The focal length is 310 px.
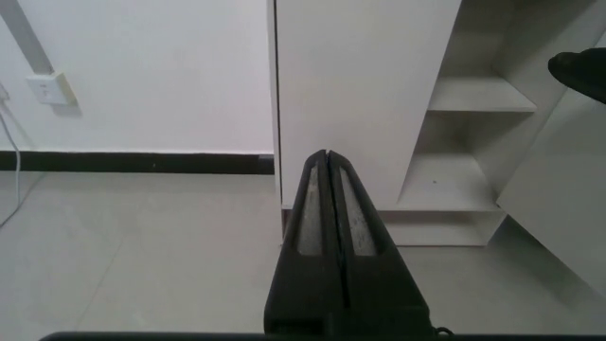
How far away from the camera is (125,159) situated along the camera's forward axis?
961 mm

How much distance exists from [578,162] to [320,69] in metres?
0.509

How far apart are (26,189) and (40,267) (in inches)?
12.60

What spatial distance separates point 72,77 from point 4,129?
0.307 m

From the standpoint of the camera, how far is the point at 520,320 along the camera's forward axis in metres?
0.686

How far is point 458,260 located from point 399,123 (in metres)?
0.462

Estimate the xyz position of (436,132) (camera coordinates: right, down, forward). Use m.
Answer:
(0.403, -0.128, 0.911)

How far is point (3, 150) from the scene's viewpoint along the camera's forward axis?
0.940m

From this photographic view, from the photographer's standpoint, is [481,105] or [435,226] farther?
[435,226]

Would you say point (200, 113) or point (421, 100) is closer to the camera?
point (421, 100)

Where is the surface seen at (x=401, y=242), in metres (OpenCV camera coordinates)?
(0.265, 0.180, 0.803)

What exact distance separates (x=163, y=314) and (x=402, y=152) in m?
0.627

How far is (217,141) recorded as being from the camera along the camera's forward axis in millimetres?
942

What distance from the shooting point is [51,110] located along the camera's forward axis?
0.870 meters

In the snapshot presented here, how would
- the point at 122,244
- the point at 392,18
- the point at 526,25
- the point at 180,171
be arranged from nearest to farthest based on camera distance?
the point at 392,18
the point at 526,25
the point at 122,244
the point at 180,171

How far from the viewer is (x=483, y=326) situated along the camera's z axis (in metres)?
0.673

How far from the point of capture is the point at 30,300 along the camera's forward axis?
2.273 ft

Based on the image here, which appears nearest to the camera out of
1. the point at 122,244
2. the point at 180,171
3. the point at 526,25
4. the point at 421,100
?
the point at 421,100

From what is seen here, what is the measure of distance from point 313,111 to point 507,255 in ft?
2.250

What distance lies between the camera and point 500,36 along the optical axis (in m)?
0.738

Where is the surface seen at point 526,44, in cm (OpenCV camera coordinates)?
(49.5, -28.7, 65.9)

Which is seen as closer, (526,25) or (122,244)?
(526,25)

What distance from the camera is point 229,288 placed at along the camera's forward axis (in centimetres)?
72.4
